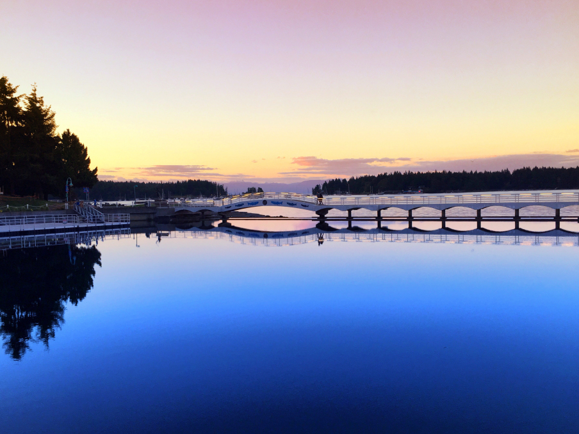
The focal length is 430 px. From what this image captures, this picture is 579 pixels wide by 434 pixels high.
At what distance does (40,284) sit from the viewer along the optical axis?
16241mm

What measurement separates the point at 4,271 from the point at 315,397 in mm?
17552

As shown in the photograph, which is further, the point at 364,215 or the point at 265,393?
the point at 364,215

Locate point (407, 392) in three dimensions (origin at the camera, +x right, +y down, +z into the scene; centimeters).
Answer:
(188, 280, 686)

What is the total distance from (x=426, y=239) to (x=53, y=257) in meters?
24.6

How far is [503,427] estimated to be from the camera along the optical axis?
5.80 meters

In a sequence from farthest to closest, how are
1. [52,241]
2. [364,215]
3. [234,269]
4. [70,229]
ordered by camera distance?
[364,215]
[70,229]
[52,241]
[234,269]

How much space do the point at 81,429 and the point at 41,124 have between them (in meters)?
57.3

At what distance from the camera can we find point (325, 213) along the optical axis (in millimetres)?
58917

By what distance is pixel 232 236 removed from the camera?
38.1m

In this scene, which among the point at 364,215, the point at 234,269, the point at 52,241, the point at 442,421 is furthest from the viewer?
the point at 364,215

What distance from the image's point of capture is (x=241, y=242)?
32452mm

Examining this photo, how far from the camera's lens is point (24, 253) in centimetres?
2476

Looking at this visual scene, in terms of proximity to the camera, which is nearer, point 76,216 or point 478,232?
point 478,232

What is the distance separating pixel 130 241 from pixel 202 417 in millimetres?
29561

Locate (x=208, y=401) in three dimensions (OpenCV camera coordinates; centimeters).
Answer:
(-124, 284, 659)

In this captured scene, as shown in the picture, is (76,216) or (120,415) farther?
(76,216)

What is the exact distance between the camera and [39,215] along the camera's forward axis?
4306 centimetres

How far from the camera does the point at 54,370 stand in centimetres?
797

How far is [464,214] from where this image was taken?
2530 inches

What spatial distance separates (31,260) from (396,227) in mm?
33475

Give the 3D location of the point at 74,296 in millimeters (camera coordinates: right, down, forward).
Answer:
(-7250, 2697, 14543)

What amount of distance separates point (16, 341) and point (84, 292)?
554 cm
